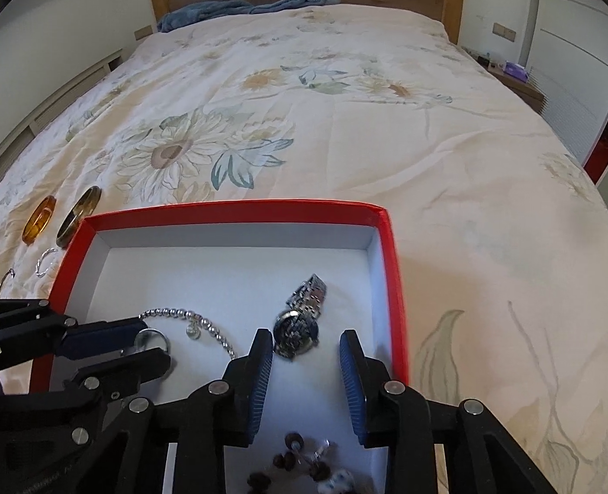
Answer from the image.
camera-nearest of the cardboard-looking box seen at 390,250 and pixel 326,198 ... the cardboard-looking box seen at 390,250
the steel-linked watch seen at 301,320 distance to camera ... 13.1cm
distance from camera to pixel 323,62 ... 39.8cm
